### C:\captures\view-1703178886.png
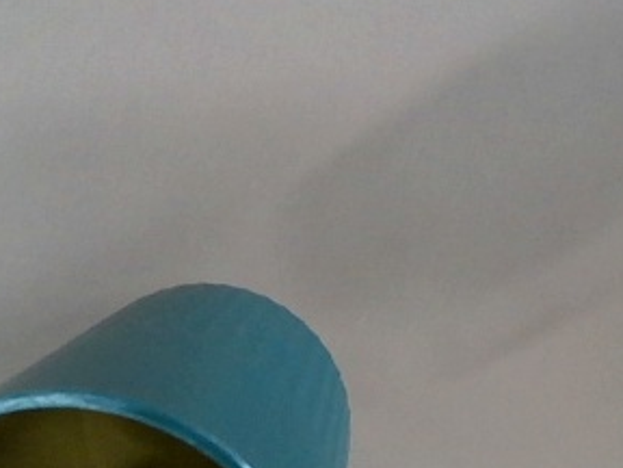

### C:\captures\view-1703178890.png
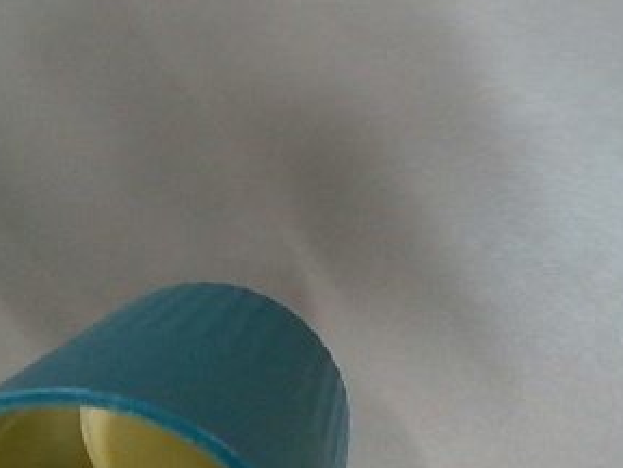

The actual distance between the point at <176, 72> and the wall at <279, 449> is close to 15 cm.
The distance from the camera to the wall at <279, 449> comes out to 15 cm.
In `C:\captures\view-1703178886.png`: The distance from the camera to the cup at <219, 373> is 15 cm.
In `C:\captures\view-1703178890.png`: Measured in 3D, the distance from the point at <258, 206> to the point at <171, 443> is 8 cm.
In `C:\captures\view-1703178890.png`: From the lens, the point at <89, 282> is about 27 cm away.
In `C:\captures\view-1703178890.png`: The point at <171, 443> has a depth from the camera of 21 cm.
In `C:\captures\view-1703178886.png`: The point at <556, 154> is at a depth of 31 cm.
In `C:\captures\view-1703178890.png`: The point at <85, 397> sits 13 cm from the camera.
